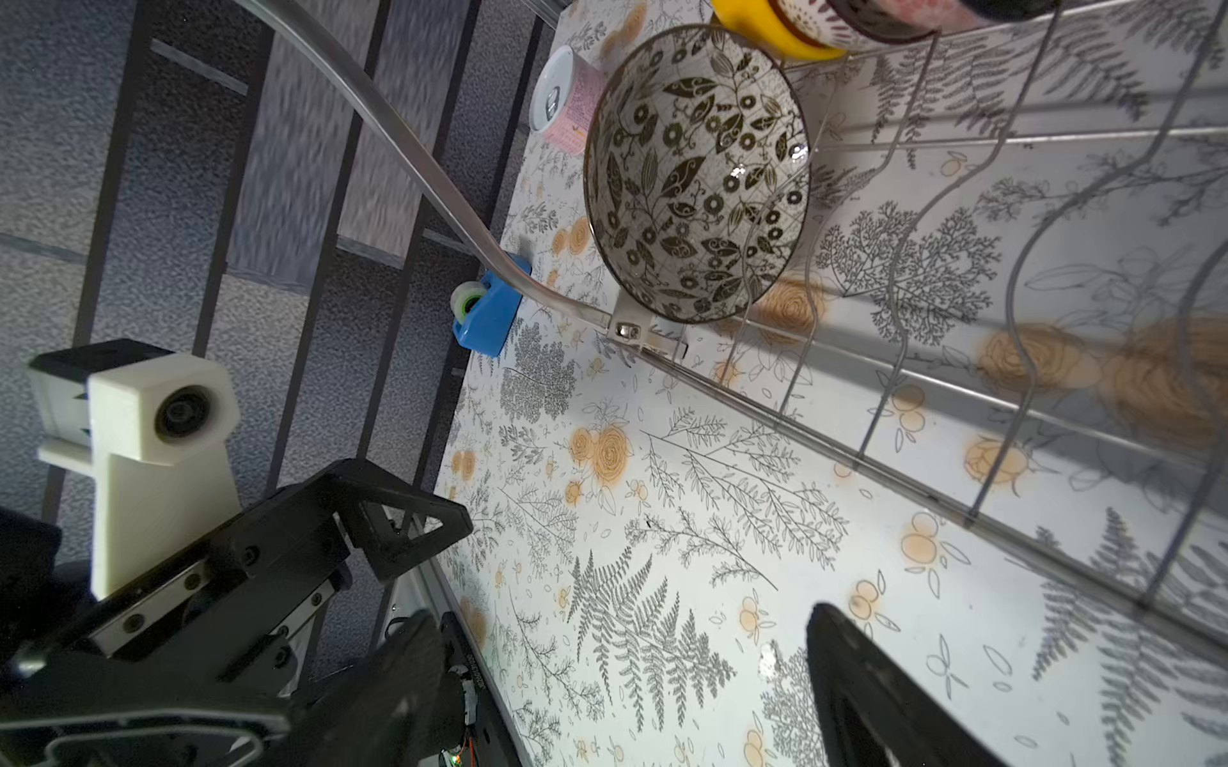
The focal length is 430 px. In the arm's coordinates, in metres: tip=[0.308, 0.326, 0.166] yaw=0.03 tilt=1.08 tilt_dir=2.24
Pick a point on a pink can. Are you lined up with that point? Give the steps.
Pink can: at (571, 100)
Going straight down, the gripper lands at: (879, 587)
Offset right in the picture ≈ -0.169 m
Offset up in the picture ≈ 0.370 m
Picture right, in the arm's axes = (cos(yaw), sin(yaw)) = (cos(0.03), sin(0.03)) = (1.000, 0.030)
Picture up, in the arm's axes = (-sin(yaw), cos(yaw)) = (-0.030, 1.000)
Move = offset right · picture right + offset up · picture up = -0.169 · (1.000, 0.030) + 0.370 · (-0.030, 1.000) = (-0.180, 0.365) m
Goal = tip + move = (0.308, 0.326) + (-0.180, 0.365) = (0.128, 0.691) m
Length of the move = √((-0.180)² + 0.365²) = 0.407 m
Lined up (within 0.02 m)? 0.407 ≥ 0.02, so no
